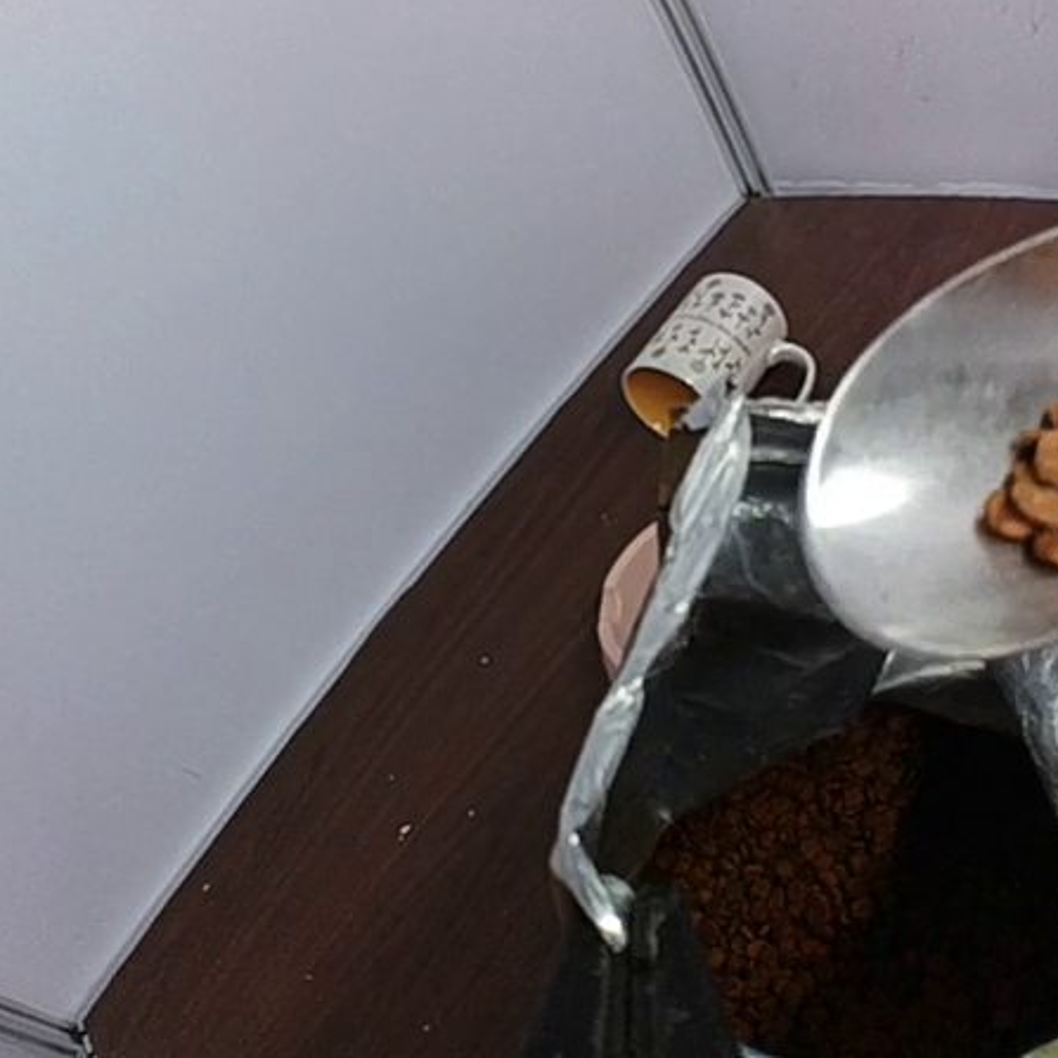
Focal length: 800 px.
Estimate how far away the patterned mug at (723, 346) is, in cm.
63.6
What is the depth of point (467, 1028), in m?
0.388
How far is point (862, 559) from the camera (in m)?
0.102
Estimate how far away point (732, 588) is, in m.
0.180
